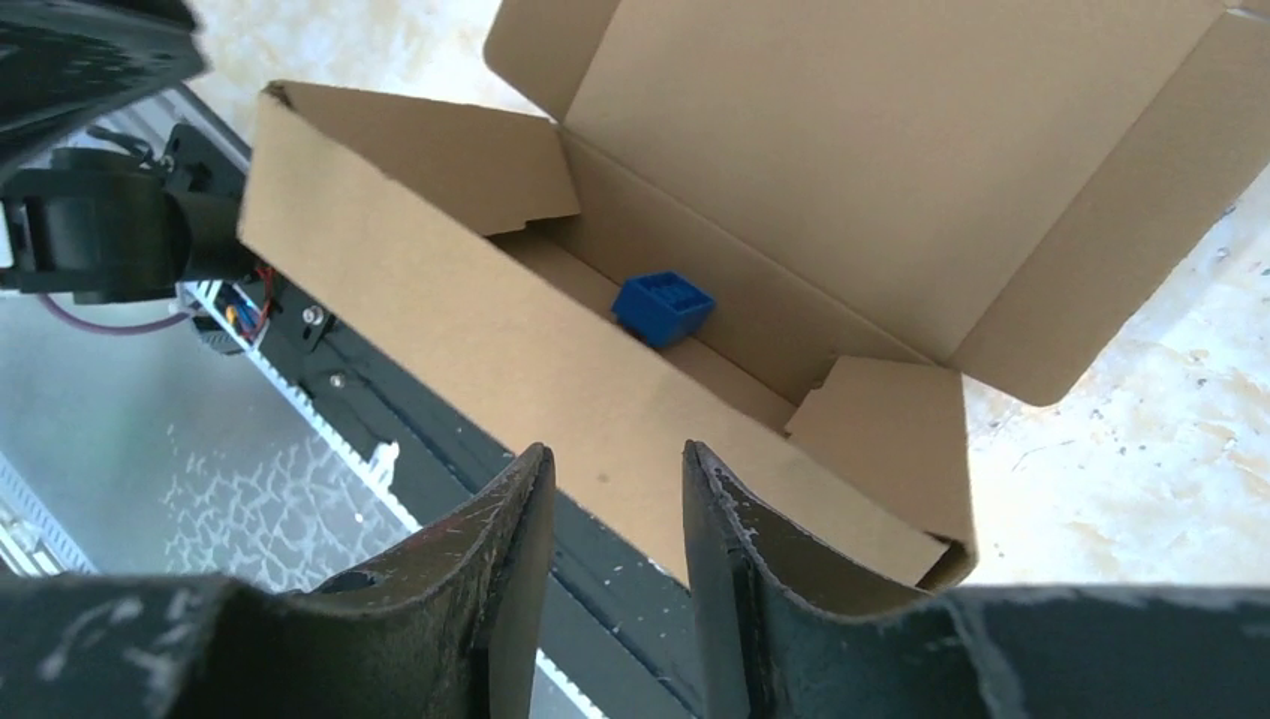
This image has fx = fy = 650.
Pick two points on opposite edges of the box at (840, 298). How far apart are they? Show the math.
Real span ~ 33.5 cm
Opposite edges: (319, 298), (1146, 298)
Span in pixels = 1146 - 319 = 827 px
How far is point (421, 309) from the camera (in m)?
0.212
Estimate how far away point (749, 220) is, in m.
0.347
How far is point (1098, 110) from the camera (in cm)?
28.1
